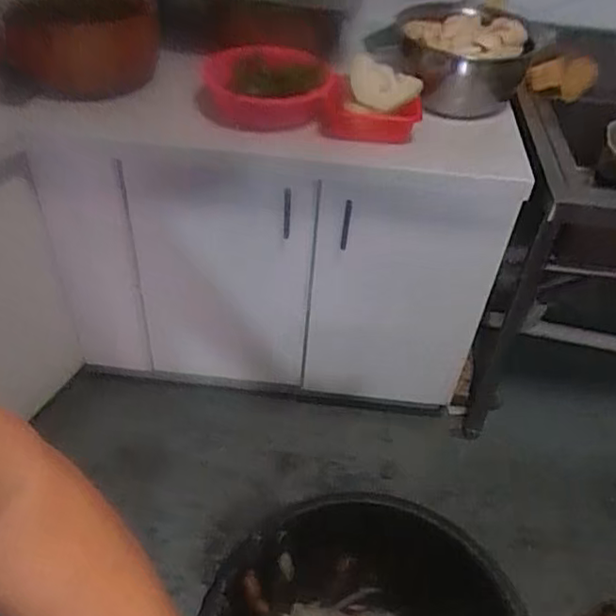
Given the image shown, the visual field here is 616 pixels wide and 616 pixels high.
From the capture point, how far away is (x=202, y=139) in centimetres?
116.6

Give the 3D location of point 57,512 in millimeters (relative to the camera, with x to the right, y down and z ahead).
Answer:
(-160, 131, 401)

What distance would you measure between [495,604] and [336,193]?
2.481ft

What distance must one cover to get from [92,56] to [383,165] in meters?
0.56

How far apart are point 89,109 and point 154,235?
284 mm

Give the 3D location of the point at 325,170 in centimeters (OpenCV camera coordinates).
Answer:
(3.1, -24.7, 112.6)

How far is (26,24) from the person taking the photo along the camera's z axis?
3.567 ft

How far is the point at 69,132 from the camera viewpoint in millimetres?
1180

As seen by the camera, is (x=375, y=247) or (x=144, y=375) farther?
(x=144, y=375)

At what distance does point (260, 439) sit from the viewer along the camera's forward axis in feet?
5.40

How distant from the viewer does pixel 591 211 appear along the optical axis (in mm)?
1258

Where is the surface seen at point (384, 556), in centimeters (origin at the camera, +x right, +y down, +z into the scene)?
(13.0, 42.0, 106.1)

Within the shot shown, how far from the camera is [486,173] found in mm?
1171

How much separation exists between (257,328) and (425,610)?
0.73 metres

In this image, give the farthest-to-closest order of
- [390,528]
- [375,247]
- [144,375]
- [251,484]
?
[144,375] → [251,484] → [375,247] → [390,528]

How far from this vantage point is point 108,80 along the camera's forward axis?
112.4 cm

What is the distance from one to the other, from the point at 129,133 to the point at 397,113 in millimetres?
504

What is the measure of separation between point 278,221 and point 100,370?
814 millimetres

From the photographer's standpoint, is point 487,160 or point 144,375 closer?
point 487,160

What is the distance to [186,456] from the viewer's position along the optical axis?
1.65 meters

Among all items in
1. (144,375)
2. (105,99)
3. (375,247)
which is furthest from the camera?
(144,375)

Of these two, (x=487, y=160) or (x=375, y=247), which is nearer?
(x=487, y=160)

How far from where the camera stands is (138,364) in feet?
5.71
